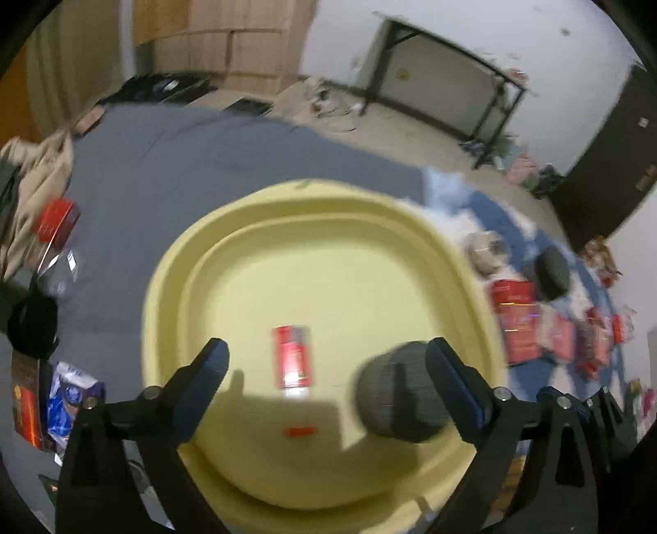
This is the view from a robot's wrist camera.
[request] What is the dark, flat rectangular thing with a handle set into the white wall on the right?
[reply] A door
[request] Work out how far the pale yellow plastic basin located at <177, 263> is from the camera's viewpoint.
[reply] 156 millimeters
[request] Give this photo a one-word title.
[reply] Basin
[request] Can you measure the pale yellow plastic basin located at <177, 263> to point <475, 201>?
[reply] 349 millimeters
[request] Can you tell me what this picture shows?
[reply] Your black gripper fingers reach over a pale yellow basin holding a small red and white package and a dark grey rounded object, with assorted items on the grey and blue-and-white fabric around it.
